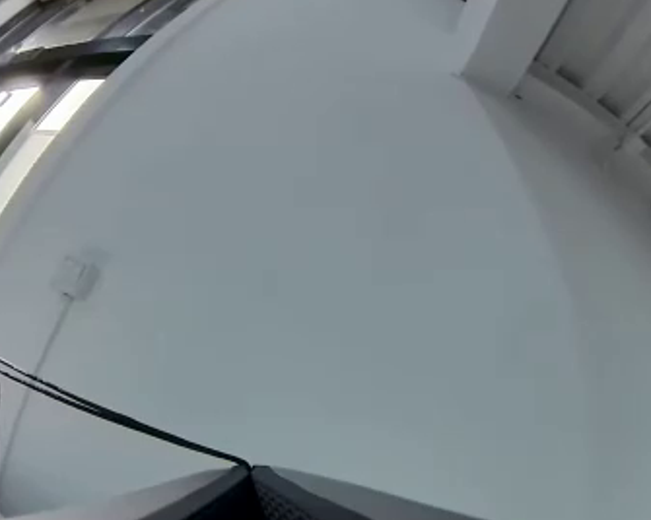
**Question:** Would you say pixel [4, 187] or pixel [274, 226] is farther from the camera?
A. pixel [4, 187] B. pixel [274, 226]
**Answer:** A

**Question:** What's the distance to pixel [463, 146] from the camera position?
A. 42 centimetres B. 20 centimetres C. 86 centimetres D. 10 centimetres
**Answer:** C

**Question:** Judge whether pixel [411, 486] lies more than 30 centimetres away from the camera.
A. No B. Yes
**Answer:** B

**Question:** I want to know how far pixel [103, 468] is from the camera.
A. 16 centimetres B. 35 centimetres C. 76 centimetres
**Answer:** B

